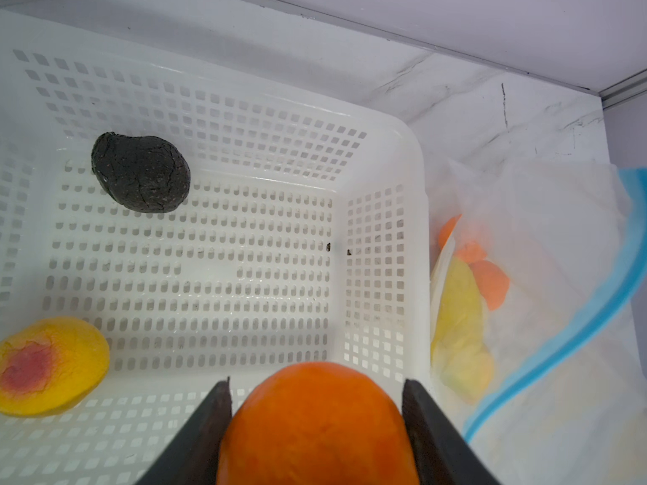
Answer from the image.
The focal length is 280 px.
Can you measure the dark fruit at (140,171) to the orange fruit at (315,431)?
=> roughly 228 mm
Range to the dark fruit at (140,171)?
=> Depth: 222 mm.
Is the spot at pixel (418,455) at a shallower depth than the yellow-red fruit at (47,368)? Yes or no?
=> yes
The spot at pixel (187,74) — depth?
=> About 199 mm.
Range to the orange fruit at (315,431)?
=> Close to 73 mm.
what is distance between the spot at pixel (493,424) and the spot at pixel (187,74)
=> Best guess: 510 mm.
